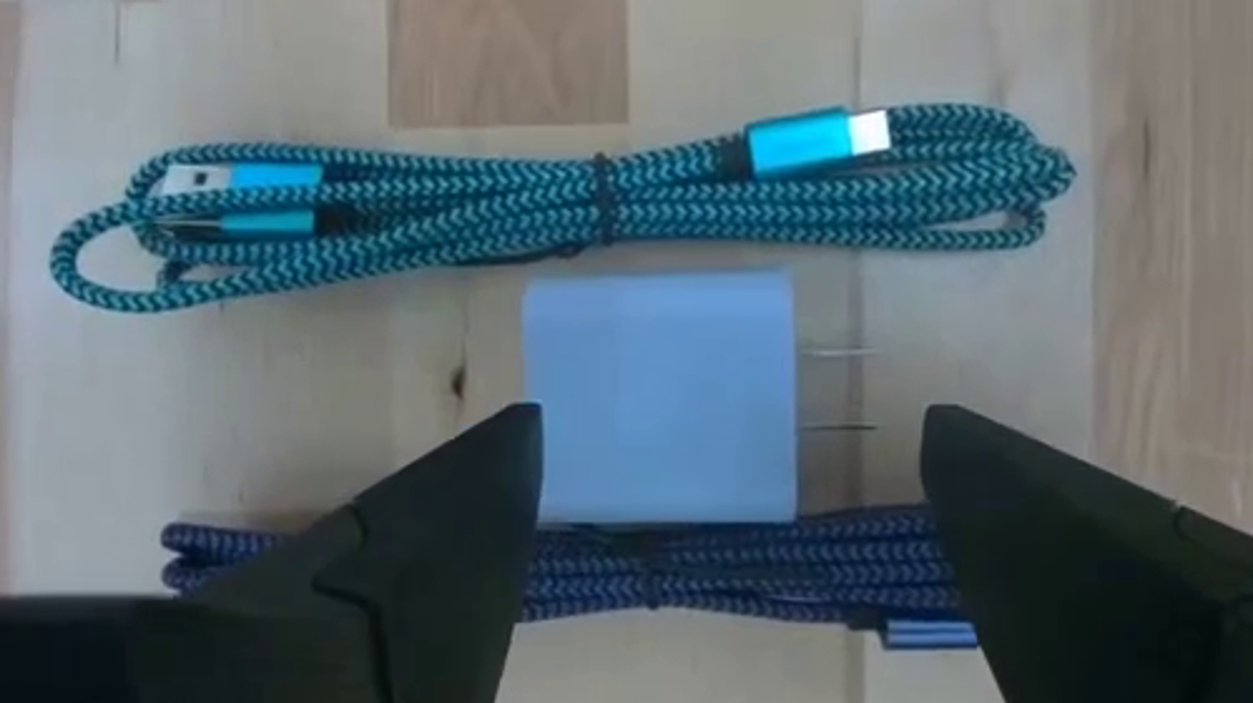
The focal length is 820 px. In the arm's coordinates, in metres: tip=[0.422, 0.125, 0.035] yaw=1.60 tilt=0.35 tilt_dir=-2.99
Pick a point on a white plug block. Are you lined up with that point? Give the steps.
White plug block: at (661, 395)
Going straight down, the gripper lands at: (729, 410)
Error right in the image: about -0.011 m
Error up in the image: about 0.002 m
Image right, in the arm's axes = (cos(yaw), sin(yaw)) = (cos(1.60), sin(1.60)) = (-0.029, 1.000)
Image up, in the arm's axes = (-sin(yaw), cos(yaw)) = (-1.000, -0.029)
Move = error right * image right + error up * image up = -0.011 * (-0.029, 1.000) + 0.002 * (-1.000, -0.029) = (-0.002, -0.011) m
Goal = tip + move = (0.422, 0.125) + (-0.002, -0.011) = (0.420, 0.114) m
Distance to move = sqrt((-0.002)^2 + (-0.011)^2) = 0.011 m
Lined up (within 0.02 m)? 0.011 < 0.02, so yes
